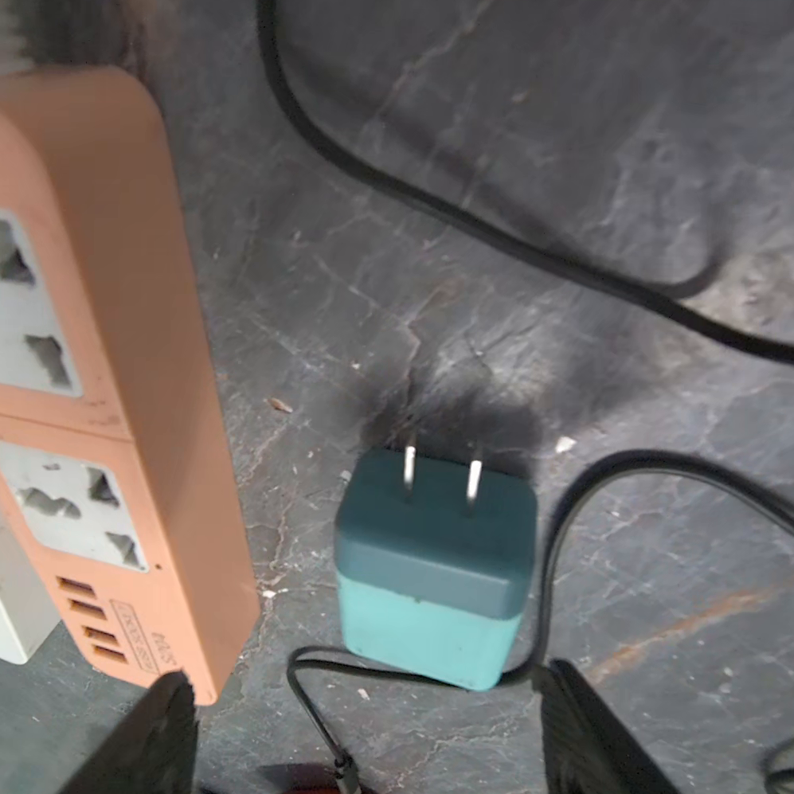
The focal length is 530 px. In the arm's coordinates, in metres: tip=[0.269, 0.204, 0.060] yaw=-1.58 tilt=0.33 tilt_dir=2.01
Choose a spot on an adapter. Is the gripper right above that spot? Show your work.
Adapter: at (436, 561)
Spot straight below the gripper: (400, 600)
Error right in the image ≈ 0.006 m
Error up in the image ≈ 0.013 m
Image right, in the arm's axes = (cos(yaw), sin(yaw)) = (cos(-1.58), sin(-1.58)) = (-0.009, -1.000)
Image up, in the arm's axes = (-sin(yaw), cos(yaw)) = (1.000, -0.009)
Move = error right × image right + error up × image up = 0.006 × (-0.009, -1.000) + 0.013 × (1.000, -0.009) = (0.013, -0.006) m
New position = tip + move = (0.269, 0.204) + (0.013, -0.006) = (0.282, 0.198) m
Distance to move = √(0.013² + (-0.006)²) = 0.014 m
Lined up (within 0.02 m)? 0.014 < 0.02, so yes
